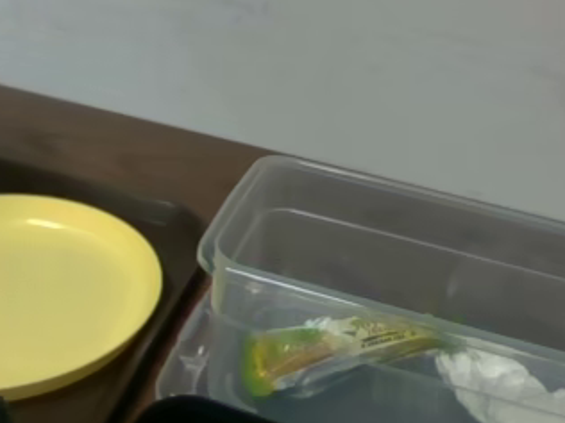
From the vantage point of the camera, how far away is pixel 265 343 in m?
0.28

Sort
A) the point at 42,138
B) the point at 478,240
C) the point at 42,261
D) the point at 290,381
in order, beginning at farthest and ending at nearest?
the point at 42,138 > the point at 42,261 > the point at 478,240 > the point at 290,381

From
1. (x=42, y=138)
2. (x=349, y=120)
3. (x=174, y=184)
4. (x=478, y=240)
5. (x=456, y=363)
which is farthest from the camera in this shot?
(x=349, y=120)

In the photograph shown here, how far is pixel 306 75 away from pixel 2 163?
0.955ft

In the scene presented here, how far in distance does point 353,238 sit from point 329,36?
0.27m

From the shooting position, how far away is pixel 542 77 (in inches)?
21.20

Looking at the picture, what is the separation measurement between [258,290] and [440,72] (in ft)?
1.24

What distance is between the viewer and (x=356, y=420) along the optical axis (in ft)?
0.97

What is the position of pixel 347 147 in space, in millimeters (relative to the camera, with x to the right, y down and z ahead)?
(68, -67, 608)

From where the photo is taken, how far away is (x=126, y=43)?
609 millimetres

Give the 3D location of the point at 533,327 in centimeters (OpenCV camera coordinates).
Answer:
(16.8, 7.7, 38.1)

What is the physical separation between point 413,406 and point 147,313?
16.0 cm

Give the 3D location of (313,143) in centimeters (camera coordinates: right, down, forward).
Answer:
(3.3, -7.1, 61.4)

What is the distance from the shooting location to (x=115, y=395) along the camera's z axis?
0.29 m

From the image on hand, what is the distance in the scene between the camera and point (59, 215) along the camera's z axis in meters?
0.42

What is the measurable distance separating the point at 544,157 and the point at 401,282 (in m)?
0.28

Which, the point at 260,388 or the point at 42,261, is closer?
the point at 260,388

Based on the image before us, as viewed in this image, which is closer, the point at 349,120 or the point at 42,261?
the point at 42,261

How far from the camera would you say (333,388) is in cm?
30.2

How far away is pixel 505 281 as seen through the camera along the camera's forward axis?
36.9cm

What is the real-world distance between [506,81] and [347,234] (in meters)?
0.28

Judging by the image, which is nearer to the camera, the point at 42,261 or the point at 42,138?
the point at 42,261

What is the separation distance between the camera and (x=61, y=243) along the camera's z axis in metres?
0.40
